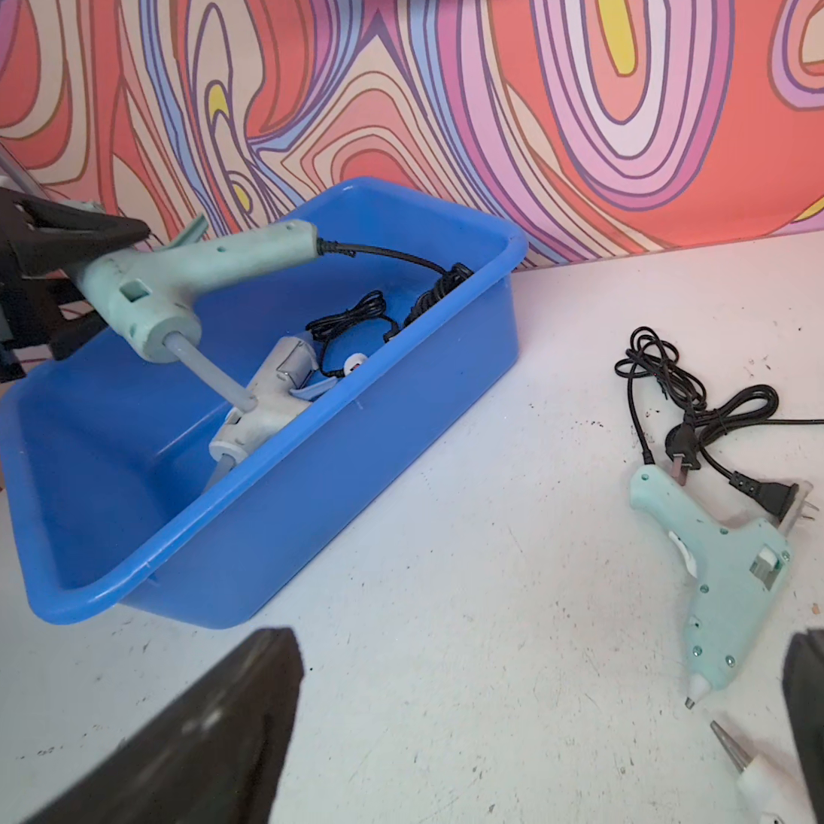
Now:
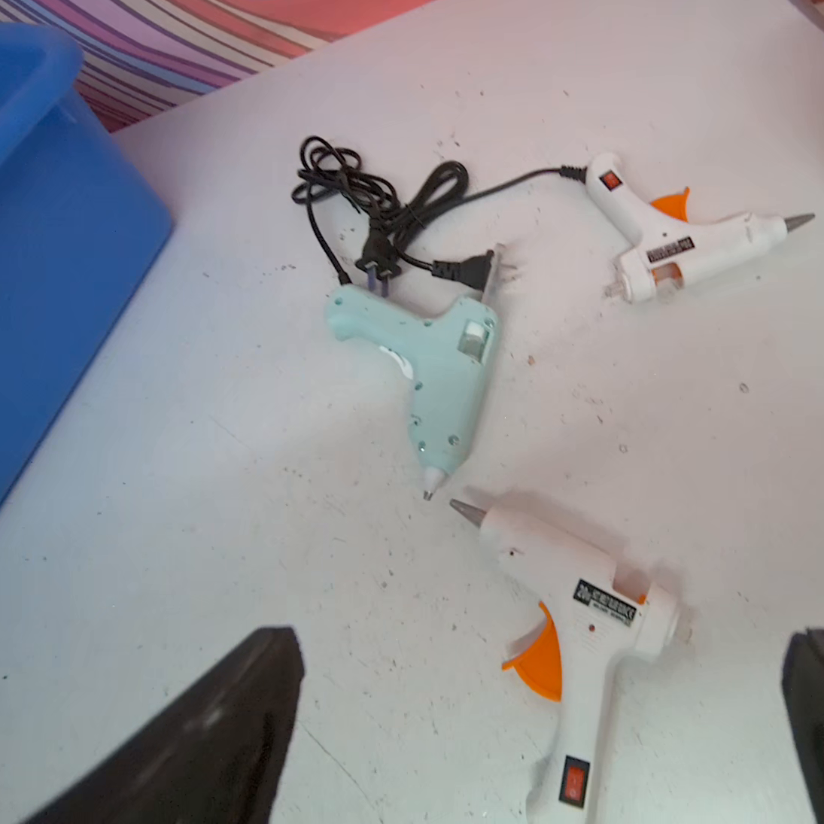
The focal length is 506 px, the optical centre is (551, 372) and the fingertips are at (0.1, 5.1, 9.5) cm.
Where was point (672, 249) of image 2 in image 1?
out of view
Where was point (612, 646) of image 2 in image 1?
out of view
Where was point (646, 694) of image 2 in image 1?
out of view
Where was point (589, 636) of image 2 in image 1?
out of view
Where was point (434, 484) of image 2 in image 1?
[699, 695]
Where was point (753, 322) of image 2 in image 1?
out of view
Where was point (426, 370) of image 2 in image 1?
[714, 576]
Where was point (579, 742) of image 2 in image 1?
out of view
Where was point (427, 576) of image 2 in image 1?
[667, 787]
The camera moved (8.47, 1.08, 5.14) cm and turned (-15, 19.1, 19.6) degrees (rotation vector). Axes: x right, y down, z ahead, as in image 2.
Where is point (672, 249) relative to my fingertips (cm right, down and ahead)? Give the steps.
Match in image 1: out of view, so can't triangulate
Estimated depth: about 31.6 cm
Right of the camera: about 7.6 cm
Down from the camera: about -7.2 cm
From the fingertips = (right, down, depth) - fingertips = (7.6, -7.2, 31.6) - (0.1, 5.1, 9.5) = (7.5, -12.3, 22.1) cm
Between the fingers? no
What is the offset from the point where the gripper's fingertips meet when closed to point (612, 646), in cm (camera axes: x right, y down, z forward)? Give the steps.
Match in image 1: out of view, so can't triangulate
Estimated depth: about 23.4 cm
Right of the camera: about 2.8 cm
Down from the camera: about 11.9 cm
From the fingertips = (right, down, depth) - fingertips = (2.8, 11.9, 23.4) - (0.1, 5.1, 9.5) = (2.7, 6.8, 13.9) cm
Between the fingers? no
